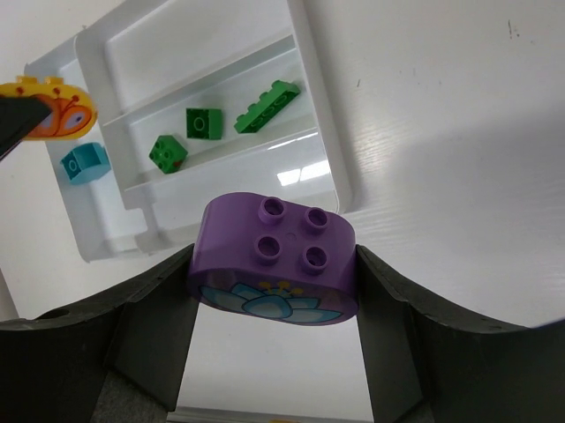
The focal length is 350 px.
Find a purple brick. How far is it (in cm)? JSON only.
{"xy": [274, 259], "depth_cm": 10.9}
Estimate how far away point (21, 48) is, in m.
0.491
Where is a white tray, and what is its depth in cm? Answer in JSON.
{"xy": [157, 57], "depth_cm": 38.8}
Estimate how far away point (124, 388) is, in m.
0.078
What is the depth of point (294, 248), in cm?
11.6
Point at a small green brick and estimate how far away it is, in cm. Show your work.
Position in the image: (274, 100)
Opposite edges: (238, 132), (291, 83)
Size in the image = √((291 - 238)² + (132 - 83)²) = 72 px
True size ≈ 6.7 cm
Distance from the camera = focal length × true size / size in the image = 350 × 6.7 / 72 = 32.6 cm
